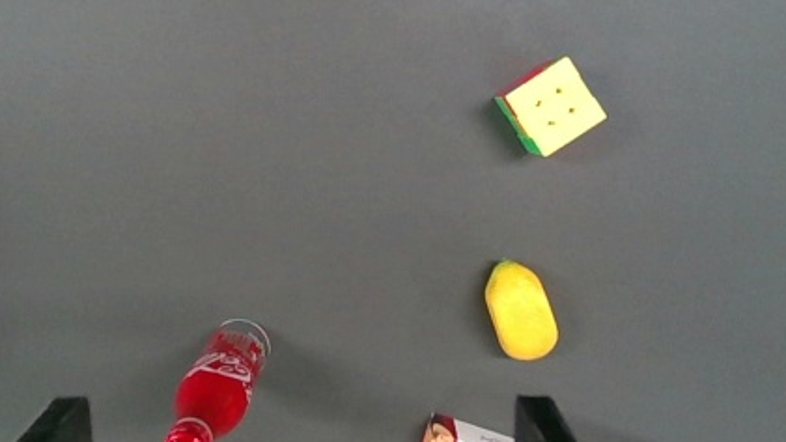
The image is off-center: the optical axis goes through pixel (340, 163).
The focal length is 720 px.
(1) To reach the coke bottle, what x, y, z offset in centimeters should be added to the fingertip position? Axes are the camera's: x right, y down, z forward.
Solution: (-7.9, 10.8, 34.6)
